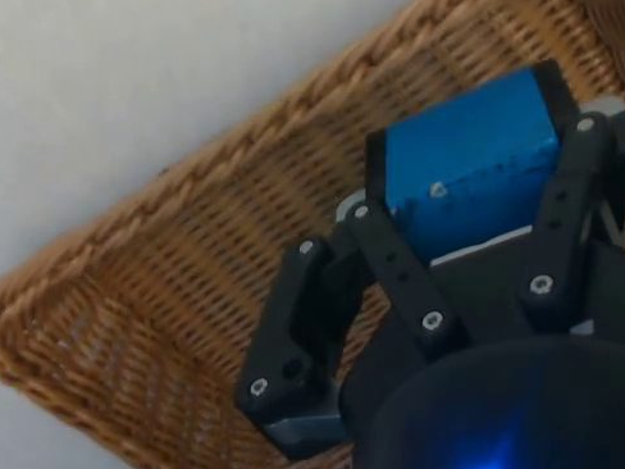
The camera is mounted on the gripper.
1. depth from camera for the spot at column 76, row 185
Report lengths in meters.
0.351 m
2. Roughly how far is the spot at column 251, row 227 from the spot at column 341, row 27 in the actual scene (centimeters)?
9.4 cm
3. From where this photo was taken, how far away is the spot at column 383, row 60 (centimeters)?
25.0 cm
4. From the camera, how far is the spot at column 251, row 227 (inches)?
13.6 in
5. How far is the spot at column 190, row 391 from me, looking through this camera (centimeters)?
38.5 cm
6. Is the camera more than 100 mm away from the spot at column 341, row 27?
yes
